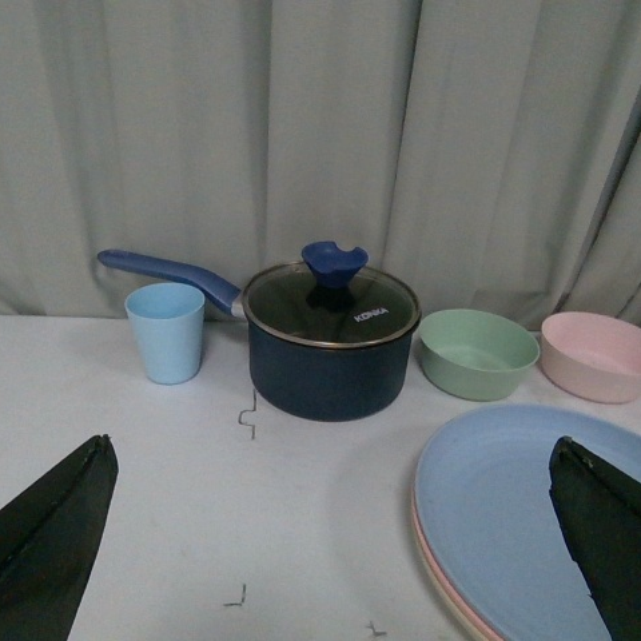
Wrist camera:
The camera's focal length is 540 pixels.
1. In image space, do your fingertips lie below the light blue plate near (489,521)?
no
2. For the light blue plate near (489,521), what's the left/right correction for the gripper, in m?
right 0.153 m
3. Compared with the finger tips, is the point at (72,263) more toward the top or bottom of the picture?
top
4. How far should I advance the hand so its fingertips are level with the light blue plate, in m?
0.193 m
